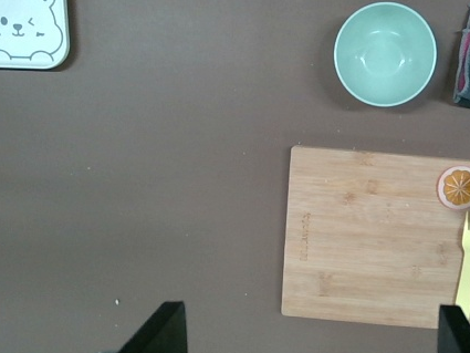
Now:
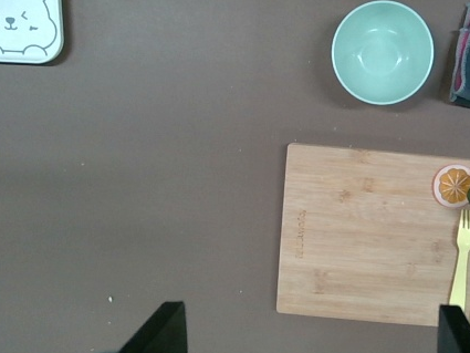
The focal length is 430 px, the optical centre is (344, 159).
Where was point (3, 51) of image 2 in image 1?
[11, 57]
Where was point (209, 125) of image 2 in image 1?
[213, 128]
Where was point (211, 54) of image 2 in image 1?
[215, 58]
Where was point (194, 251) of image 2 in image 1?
[199, 254]
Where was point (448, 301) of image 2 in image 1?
[453, 303]
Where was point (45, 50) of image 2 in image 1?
[52, 55]
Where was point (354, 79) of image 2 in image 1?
[357, 81]
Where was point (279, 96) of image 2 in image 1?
[282, 99]
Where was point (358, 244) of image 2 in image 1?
[363, 246]
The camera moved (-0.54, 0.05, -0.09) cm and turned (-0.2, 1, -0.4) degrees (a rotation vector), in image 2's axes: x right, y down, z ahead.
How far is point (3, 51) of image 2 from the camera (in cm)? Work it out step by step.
In image 1: (11, 57)
Lens distortion: small
With the camera's turn undone = (11, 57) rotated by (0.2, -1, 0.4) degrees = (-1, 52)
Parallax in x = -1 - 3 = -4 px, too small to triangulate
Depth ≈ 55.5 cm
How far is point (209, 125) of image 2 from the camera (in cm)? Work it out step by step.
In image 1: (213, 128)
Lens distortion: small
With the camera's turn undone = (213, 128) rotated by (0.2, -1, 0.4) degrees = (205, 125)
Parallax in x = 205 - 209 = -4 px, too small to triangulate
Depth ≈ 57.2 cm
